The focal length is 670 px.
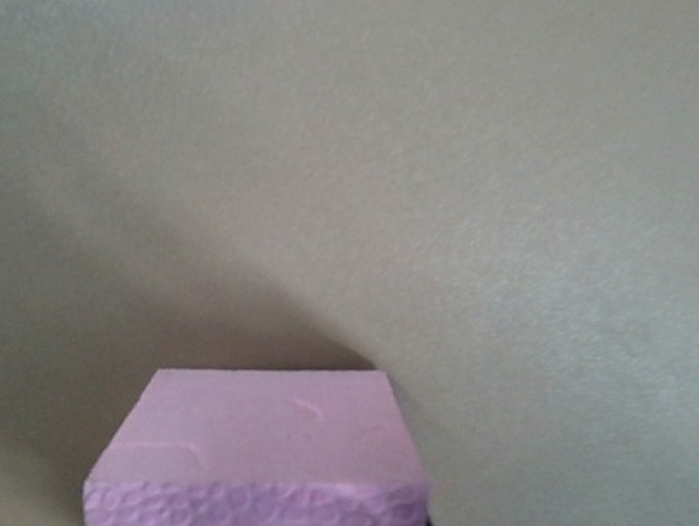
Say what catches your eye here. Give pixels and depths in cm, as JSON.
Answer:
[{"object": "pink block", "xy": [253, 506], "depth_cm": 11.5}]

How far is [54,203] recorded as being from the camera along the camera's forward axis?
162mm

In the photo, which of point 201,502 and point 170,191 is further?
point 170,191

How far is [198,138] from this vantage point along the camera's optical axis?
0.163m

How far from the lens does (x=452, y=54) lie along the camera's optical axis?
0.165 meters

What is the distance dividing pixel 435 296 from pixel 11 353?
0.112m

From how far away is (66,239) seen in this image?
164mm

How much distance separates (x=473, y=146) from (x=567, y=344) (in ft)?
0.193

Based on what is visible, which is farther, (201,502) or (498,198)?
(498,198)

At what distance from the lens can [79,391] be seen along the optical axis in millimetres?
171

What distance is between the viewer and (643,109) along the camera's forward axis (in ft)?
0.564

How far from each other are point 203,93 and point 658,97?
113 millimetres

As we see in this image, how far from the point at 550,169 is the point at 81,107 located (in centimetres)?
11.7

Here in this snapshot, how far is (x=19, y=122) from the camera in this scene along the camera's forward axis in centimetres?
15.8

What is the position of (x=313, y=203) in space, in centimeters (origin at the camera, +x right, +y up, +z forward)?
(-0.9, 1.5, 16.8)

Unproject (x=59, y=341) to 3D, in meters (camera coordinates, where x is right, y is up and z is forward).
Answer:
(-0.076, -0.020, 0.168)

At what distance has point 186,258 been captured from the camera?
0.167 meters
